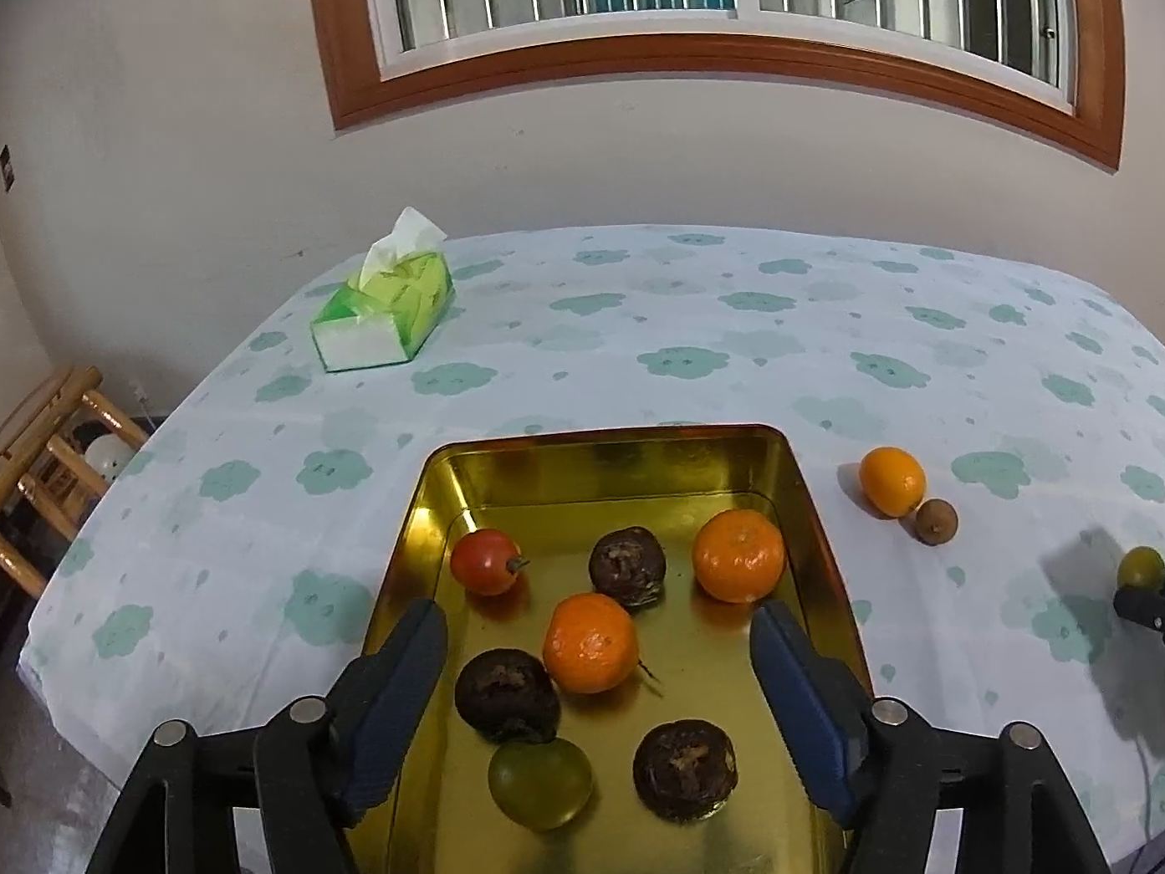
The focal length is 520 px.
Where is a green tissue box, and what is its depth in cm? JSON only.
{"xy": [385, 314], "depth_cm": 38.6}
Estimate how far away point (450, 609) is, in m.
0.234
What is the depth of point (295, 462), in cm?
33.1
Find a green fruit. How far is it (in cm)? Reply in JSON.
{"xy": [542, 783], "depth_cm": 14.8}
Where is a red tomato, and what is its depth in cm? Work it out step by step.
Pixel: (487, 563)
Opposite edges: (486, 529), (486, 597)
Apparent size = 597 - 529 = 68 px
True size ≈ 3.1 cm
Distance from the camera = focal length · true size / apparent size = 520 · 3.1 / 68 = 23.7 cm
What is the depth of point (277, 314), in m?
0.568
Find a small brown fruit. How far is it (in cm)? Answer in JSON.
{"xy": [935, 521], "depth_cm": 22.1}
